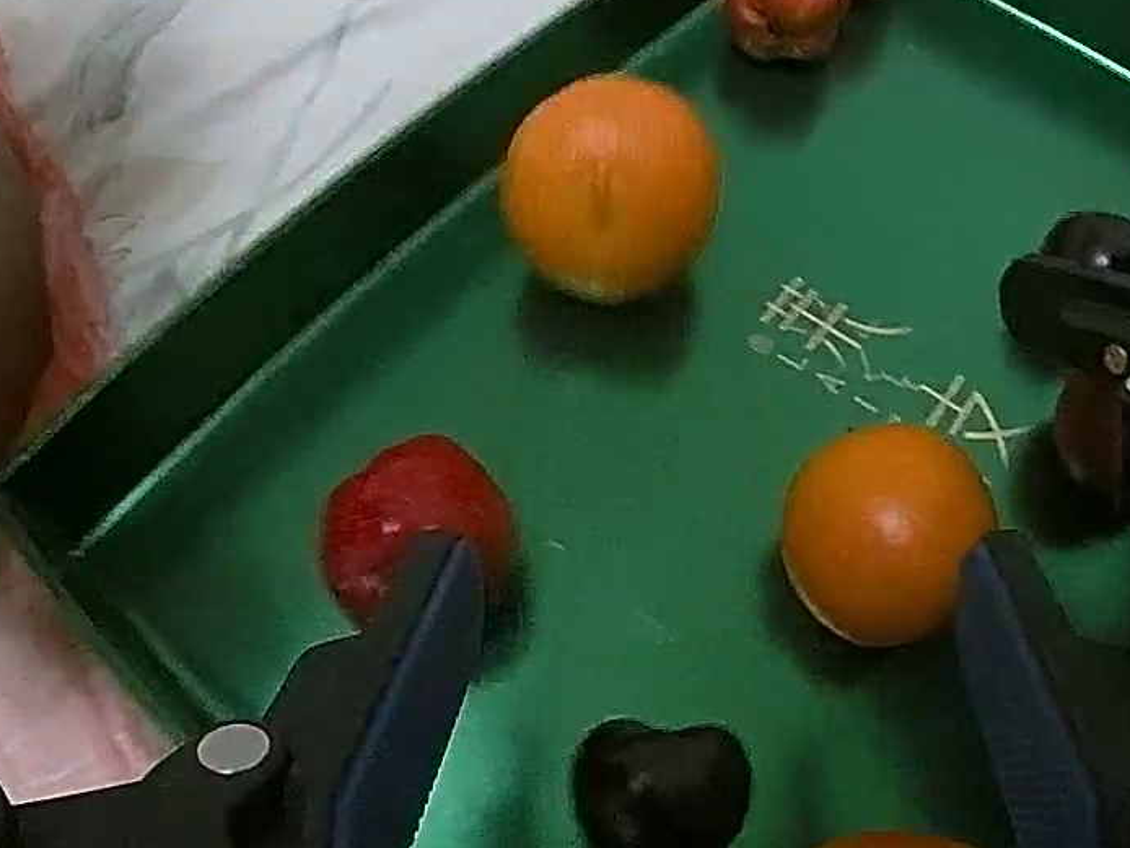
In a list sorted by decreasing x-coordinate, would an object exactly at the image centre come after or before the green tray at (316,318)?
before

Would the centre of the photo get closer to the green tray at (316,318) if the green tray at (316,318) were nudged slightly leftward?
no

